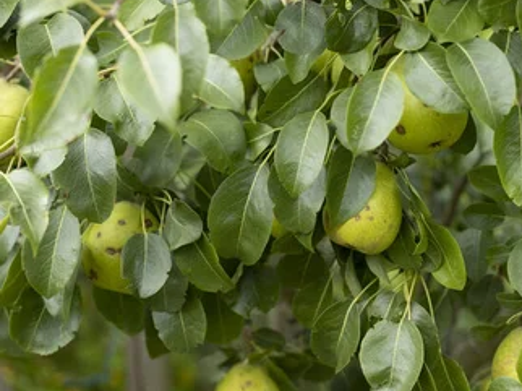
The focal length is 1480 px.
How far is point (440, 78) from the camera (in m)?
1.033
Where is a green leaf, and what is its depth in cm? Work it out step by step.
Position in the image: (59, 101)
Edges: (34, 154), (83, 47)
Span in the image = √((83 − 34)² + (154 − 47)²) = 118 px
Real span ≈ 6.8 cm
Distance from the camera = focal length × real span / span in the image = 1480 × 6.8 / 118 = 85.3 cm
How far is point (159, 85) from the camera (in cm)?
83.0
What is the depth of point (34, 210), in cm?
101.5
